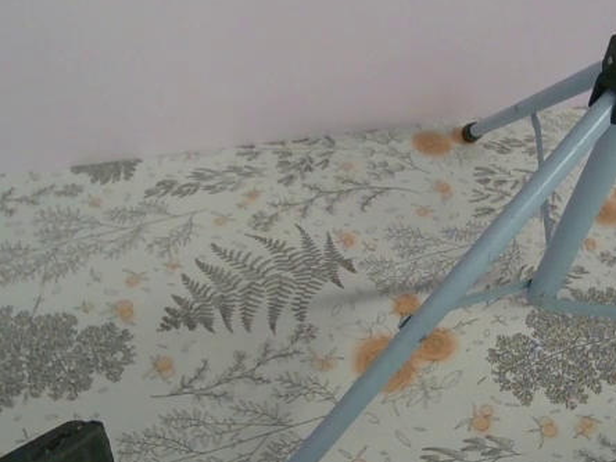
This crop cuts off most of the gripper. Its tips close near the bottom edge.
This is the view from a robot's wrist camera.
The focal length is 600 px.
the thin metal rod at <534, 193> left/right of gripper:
Right.
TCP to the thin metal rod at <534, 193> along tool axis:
8 inches.
